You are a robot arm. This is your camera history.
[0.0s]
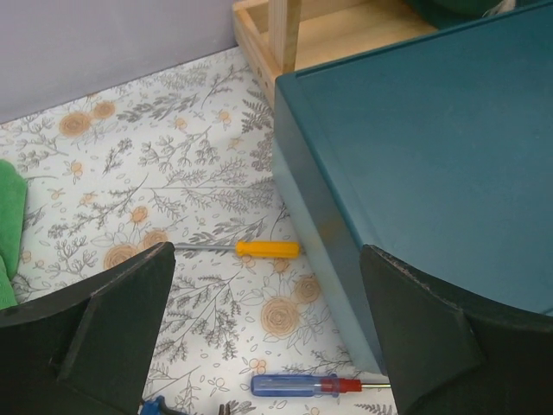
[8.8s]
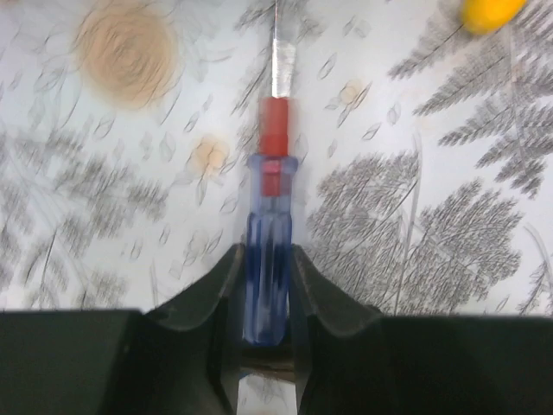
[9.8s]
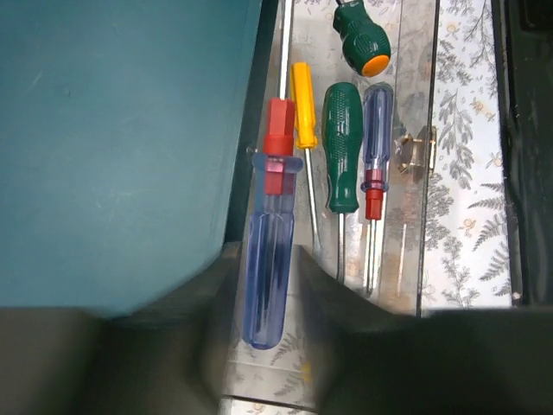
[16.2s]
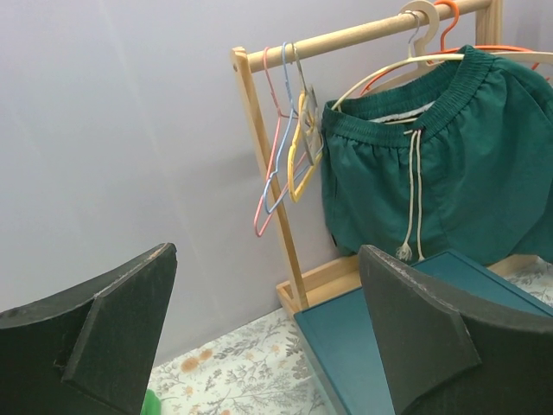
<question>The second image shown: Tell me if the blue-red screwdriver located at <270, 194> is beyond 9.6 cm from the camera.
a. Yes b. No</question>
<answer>a</answer>
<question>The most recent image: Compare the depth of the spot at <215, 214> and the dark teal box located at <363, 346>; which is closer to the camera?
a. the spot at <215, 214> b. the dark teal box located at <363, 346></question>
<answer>b</answer>
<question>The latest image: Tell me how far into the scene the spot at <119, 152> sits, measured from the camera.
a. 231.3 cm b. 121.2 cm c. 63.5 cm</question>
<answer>c</answer>
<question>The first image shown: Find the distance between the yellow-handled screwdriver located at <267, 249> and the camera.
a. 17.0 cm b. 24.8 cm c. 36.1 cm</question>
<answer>c</answer>
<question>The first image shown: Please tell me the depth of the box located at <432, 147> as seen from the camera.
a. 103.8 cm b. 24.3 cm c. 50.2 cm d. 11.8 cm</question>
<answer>b</answer>
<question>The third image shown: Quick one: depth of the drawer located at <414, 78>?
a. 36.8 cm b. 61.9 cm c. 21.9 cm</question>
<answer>a</answer>
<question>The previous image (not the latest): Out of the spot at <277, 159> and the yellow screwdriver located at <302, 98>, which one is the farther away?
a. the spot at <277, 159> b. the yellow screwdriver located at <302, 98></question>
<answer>b</answer>
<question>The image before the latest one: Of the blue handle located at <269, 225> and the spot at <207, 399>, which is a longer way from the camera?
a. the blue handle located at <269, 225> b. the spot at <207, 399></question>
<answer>a</answer>
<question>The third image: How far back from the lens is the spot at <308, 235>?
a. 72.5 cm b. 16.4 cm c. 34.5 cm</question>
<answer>c</answer>
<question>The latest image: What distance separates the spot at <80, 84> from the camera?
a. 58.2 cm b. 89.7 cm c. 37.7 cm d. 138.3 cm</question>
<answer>a</answer>
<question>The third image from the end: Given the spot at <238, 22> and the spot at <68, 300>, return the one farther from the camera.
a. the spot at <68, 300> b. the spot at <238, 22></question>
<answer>a</answer>
